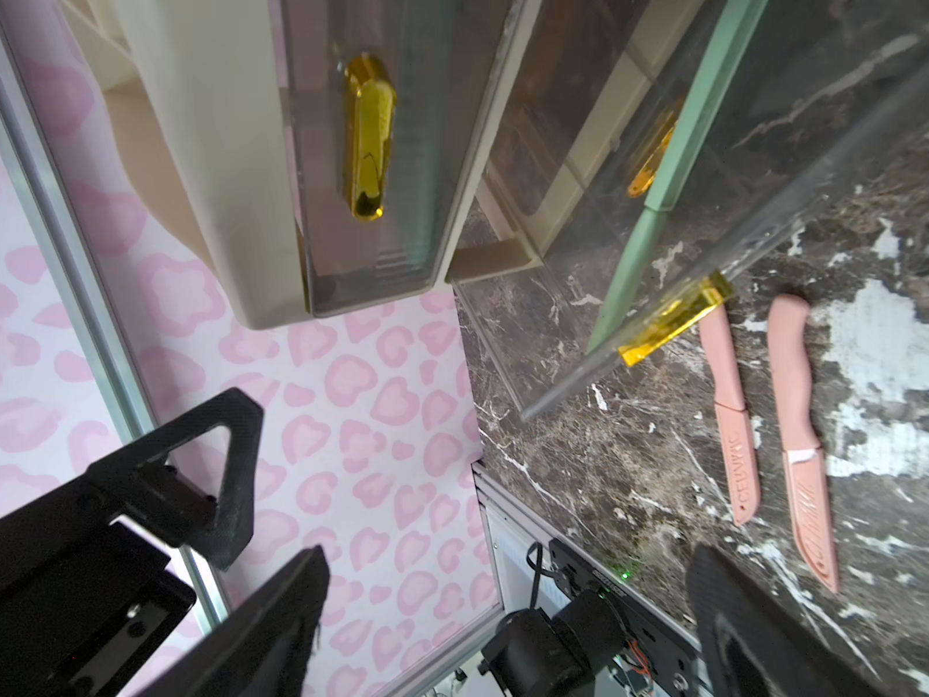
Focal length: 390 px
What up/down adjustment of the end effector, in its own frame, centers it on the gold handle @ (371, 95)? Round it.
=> Move 4 inches up.
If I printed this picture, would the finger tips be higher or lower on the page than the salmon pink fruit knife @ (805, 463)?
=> In the picture, the finger tips appear lower than the salmon pink fruit knife @ (805, 463).
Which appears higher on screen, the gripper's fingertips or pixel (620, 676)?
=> The gripper's fingertips are higher in the photo.
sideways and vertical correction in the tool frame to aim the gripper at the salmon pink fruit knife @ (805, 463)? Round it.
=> It's 7 inches right and 3 inches down.
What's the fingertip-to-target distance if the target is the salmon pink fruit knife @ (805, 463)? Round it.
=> I estimate 9 inches.
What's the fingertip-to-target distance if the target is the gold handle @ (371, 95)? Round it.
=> I'd put it at 5 inches.
